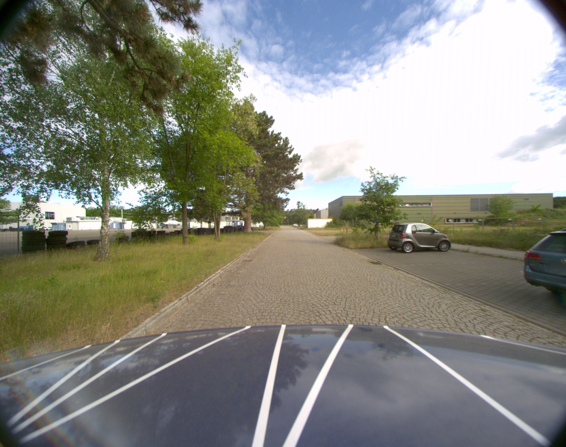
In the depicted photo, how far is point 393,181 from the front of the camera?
43.5 feet

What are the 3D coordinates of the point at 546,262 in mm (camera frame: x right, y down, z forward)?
(5124, 726, 3885)

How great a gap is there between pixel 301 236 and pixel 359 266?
56.7 ft

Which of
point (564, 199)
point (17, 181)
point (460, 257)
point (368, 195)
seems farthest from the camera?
point (564, 199)

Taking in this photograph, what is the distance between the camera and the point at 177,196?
35.3 ft

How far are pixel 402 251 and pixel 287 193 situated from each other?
18.7m

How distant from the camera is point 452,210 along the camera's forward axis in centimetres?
6466

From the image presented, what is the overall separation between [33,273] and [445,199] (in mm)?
84673

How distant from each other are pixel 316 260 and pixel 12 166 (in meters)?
10.8

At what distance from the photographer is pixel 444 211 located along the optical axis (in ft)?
212

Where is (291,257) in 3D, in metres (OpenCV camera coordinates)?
(0.40, 1.60, 10.20)

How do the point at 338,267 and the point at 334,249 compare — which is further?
the point at 334,249

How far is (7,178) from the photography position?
18.9 ft

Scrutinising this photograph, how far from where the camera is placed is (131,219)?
42.4 feet

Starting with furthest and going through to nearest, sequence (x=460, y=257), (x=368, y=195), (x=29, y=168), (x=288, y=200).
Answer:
(x=288, y=200) > (x=368, y=195) > (x=460, y=257) > (x=29, y=168)

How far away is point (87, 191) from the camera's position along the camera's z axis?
7376 mm

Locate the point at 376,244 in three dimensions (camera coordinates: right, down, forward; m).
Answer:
(5.96, 1.19, 12.85)

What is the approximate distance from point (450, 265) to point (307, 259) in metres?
5.64

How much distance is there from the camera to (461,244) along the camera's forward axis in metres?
12.8

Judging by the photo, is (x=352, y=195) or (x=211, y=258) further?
(x=352, y=195)

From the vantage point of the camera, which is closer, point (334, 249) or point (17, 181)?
point (17, 181)

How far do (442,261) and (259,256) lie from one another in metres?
8.48

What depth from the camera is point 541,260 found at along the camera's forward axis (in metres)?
3.96
